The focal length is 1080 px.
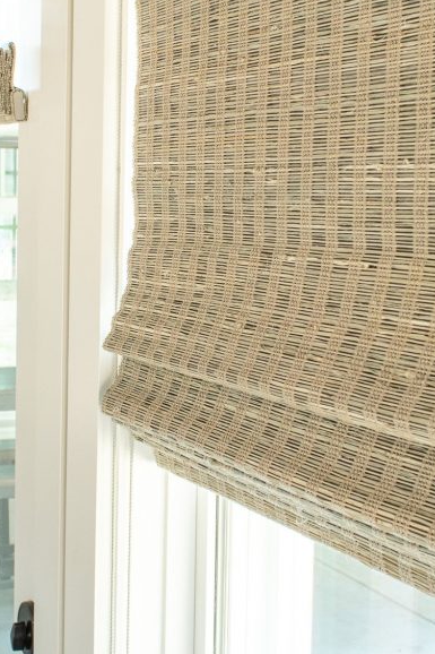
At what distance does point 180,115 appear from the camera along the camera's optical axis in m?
0.85

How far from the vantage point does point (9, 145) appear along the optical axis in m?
1.38

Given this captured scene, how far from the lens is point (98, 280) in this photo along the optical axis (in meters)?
1.00

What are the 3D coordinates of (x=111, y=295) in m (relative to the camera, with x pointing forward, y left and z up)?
(1.01, 0.10, 0.03)

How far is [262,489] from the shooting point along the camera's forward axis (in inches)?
29.6

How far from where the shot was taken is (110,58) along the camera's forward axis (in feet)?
3.24

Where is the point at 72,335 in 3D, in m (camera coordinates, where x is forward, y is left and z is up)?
(1.07, 0.14, -0.01)

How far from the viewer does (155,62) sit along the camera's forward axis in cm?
89

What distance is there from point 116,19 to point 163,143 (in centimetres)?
17

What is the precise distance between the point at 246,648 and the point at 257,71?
0.54m

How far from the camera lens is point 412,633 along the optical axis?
0.77m

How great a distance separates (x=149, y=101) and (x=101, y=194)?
0.42 feet

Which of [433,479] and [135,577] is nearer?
[433,479]

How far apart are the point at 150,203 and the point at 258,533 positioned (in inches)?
12.4

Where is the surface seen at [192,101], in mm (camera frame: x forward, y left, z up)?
(834, 19, 175)

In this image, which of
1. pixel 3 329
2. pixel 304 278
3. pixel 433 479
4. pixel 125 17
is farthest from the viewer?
pixel 3 329

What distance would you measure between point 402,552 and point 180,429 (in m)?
0.26

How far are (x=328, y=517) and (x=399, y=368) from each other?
0.41 ft

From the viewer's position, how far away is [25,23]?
117 centimetres

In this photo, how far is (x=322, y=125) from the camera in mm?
676

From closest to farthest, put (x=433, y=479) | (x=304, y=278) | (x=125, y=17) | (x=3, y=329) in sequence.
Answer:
(x=433, y=479) → (x=304, y=278) → (x=125, y=17) → (x=3, y=329)

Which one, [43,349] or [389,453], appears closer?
[389,453]

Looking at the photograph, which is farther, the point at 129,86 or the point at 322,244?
the point at 129,86
